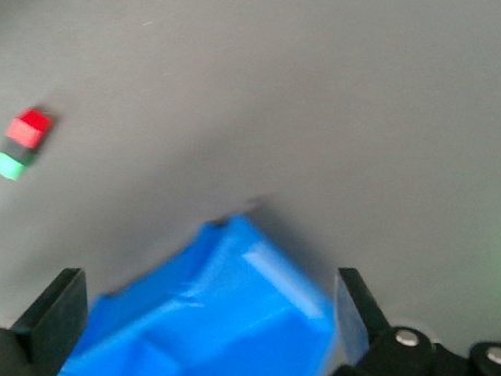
Query: How far is the red cube at 28,129 from where the picture was taken? Round it.
Result: 59cm
Query: Estimate depth: the bright green cube at 9,167. Round it.
Result: 62cm
Query: Check whether the width of the red cube at 28,129 is under 9cm.
Result: yes
Query: For the log: distance between the bright green cube at 9,167 and the red cube at 28,129? Round it.
Result: 8cm
